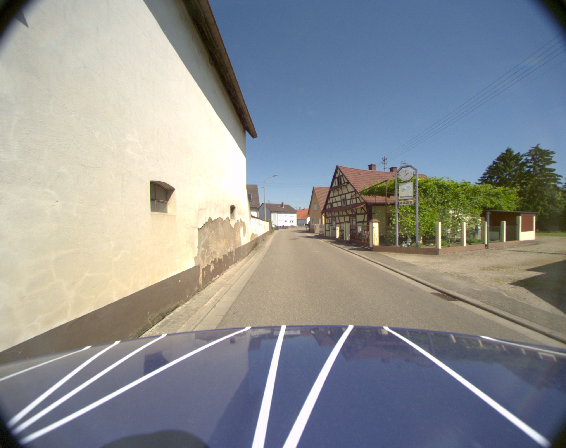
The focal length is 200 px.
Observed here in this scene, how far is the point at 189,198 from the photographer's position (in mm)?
3958

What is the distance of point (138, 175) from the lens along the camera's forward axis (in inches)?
105

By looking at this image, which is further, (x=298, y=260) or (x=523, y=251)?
(x=523, y=251)

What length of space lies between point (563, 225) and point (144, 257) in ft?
206

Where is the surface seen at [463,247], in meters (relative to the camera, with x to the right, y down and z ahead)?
(8.81, 1.06, 9.74)

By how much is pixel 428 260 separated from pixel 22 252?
35.2 feet

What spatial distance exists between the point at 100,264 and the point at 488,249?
1522 centimetres

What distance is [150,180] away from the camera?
2882 millimetres

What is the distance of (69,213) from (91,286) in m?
0.75

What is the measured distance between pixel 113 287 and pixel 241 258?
589 centimetres

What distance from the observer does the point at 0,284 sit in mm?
1386

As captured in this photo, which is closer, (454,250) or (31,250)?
(31,250)

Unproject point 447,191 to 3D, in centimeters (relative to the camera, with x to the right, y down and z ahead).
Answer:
(1006, -214, 1221)

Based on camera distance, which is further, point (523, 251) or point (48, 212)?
point (523, 251)

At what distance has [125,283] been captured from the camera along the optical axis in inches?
95.4

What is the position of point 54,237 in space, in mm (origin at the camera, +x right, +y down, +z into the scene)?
(-1971, 100, 1709)

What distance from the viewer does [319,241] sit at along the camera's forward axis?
738 inches

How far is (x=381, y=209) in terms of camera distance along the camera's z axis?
16521mm

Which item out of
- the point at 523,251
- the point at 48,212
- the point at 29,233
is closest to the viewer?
the point at 29,233

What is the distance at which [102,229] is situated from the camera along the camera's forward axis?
2136mm

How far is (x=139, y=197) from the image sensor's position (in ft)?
8.74

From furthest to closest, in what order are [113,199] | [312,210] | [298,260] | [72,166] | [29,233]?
1. [312,210]
2. [298,260]
3. [113,199]
4. [72,166]
5. [29,233]

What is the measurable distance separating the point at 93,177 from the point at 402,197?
11268mm
